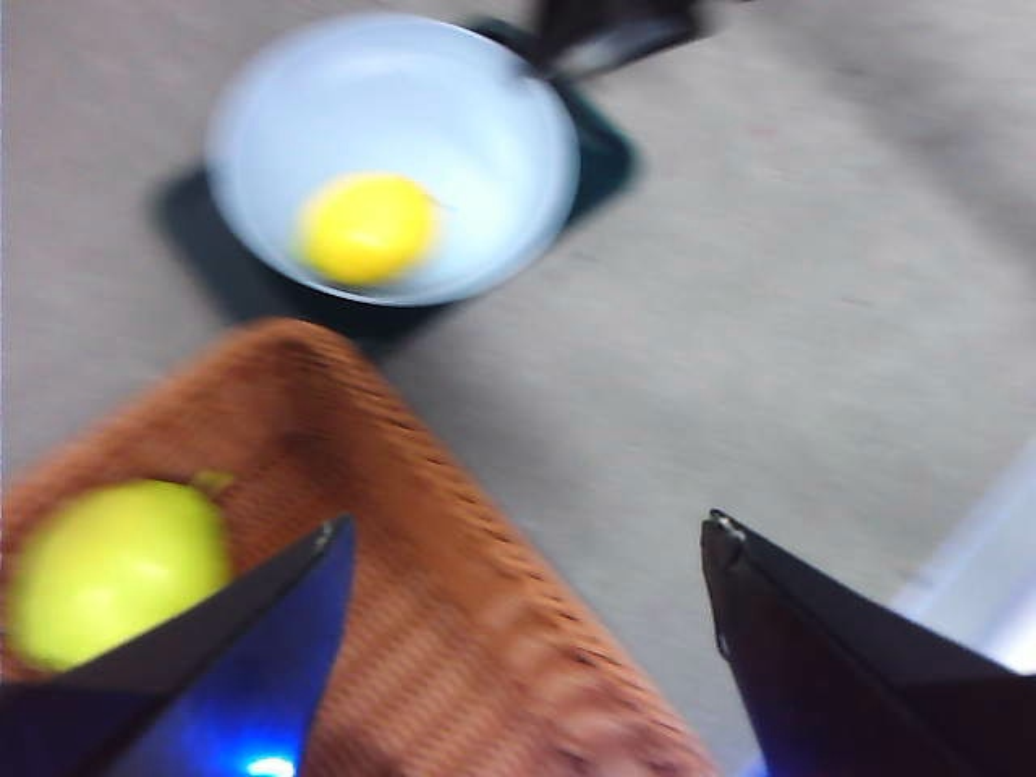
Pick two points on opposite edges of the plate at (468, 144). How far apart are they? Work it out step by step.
Actual span ≈ 24.1 cm
Opposite edges: (213, 115), (571, 204)
Apparent span = √((571 − 213)² + (204 − 115)²) = 369 px
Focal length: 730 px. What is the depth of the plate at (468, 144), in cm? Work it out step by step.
Depth = focal length × actual span ÷ apparent span = 730 × 24.1 ÷ 369 = 47.7 cm
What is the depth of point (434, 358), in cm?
41.9
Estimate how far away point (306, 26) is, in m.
0.518
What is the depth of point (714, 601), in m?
0.105
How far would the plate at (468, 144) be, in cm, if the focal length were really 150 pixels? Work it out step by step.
Depth = focal length × actual span ÷ apparent span = 150 × 24.1 ÷ 369 = 9.8 cm
